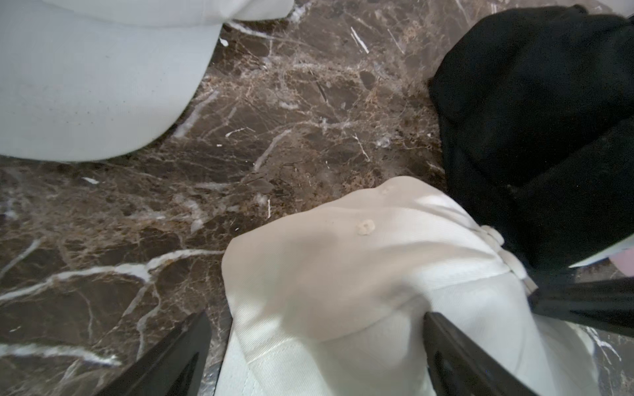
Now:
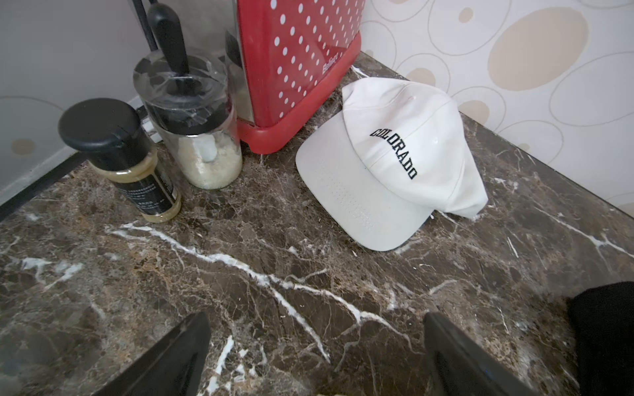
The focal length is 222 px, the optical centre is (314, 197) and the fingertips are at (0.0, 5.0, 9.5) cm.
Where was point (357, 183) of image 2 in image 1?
out of view
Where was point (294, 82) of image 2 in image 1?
out of view
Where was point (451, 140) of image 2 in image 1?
out of view
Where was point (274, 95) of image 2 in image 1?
out of view
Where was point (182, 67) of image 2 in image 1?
out of view
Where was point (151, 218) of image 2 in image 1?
out of view
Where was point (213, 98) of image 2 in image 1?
out of view
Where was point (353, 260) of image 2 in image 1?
[92, 193]
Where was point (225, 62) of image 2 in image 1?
out of view
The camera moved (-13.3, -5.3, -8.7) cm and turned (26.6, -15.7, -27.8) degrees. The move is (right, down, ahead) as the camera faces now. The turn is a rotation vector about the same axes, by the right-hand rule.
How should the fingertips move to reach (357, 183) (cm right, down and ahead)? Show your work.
In image 1: out of view, so can't triangulate
Depth ≈ 25.9 cm
Right of the camera = (x - centre x) × depth / focal length = (357 - 314) × 25.9 / 222 = 5.0 cm
Down from the camera = (y - centre y) × depth / focal length = (183 - 197) × 25.9 / 222 = -1.6 cm
Offset = (right, down, depth) - fingertips = (5.0, -1.6, 25.9) - (0.0, 5.0, 9.5) = (5.0, -6.6, 16.4) cm
Between the fingers? no
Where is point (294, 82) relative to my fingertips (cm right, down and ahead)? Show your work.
In image 1: out of view, so can't triangulate
Depth ≈ 23.3 cm
Right of the camera ≈ -2.1 cm
Down from the camera ≈ -11.3 cm
Offset = (right, down, depth) - fingertips = (-2.1, -11.3, 23.3) - (0.0, 5.0, 9.5) = (-2.1, -16.3, 13.8) cm
Between the fingers? no
